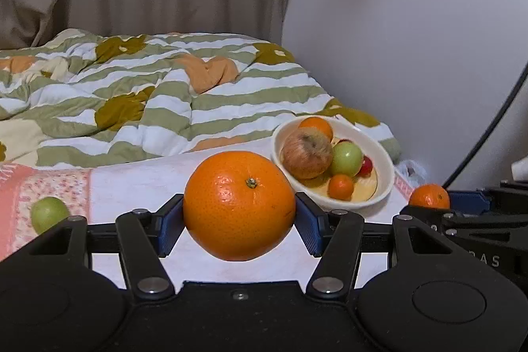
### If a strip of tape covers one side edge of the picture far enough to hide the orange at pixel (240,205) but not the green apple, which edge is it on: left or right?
right

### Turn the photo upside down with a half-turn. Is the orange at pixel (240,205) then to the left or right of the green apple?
left

